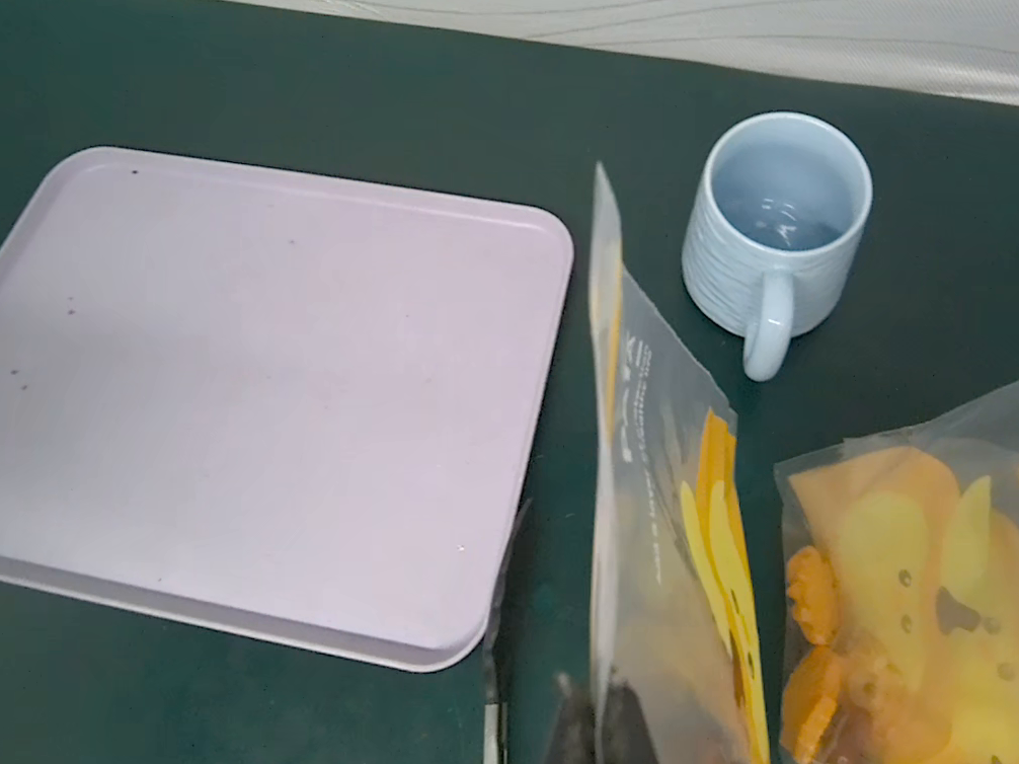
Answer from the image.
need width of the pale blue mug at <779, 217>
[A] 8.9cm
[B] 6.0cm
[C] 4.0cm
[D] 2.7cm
[A]
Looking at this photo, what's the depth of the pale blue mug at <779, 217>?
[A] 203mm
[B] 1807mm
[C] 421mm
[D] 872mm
[C]
